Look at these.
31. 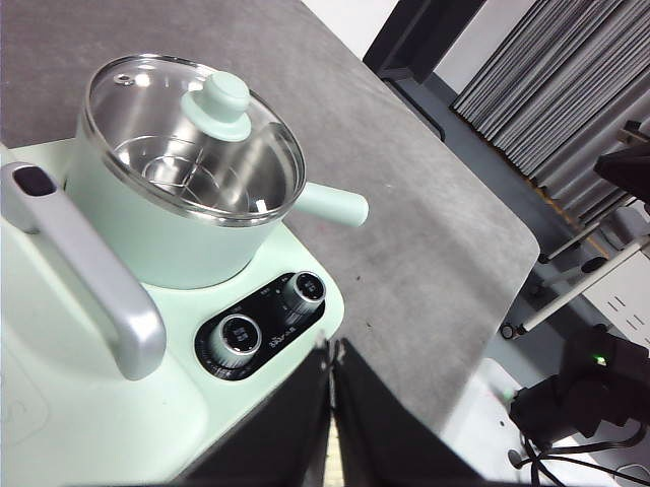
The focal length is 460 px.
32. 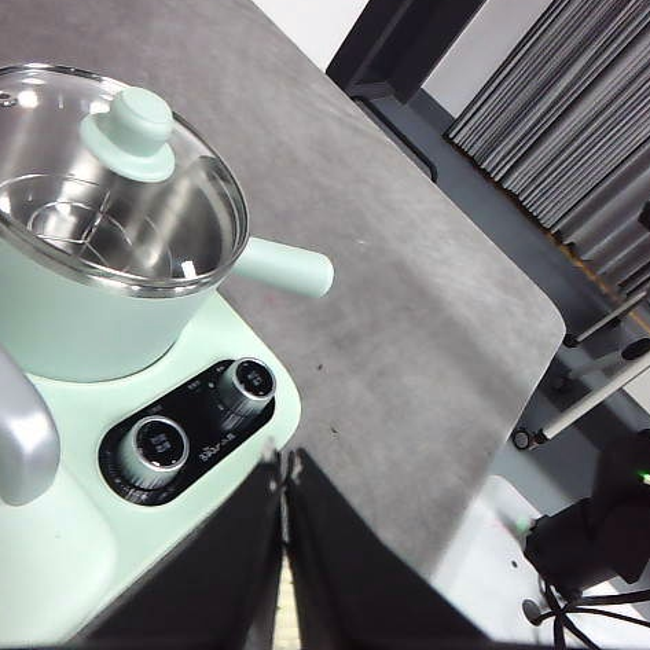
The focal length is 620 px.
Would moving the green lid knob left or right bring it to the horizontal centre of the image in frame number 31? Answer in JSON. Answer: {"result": "right"}
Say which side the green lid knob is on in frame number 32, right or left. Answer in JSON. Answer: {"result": "left"}
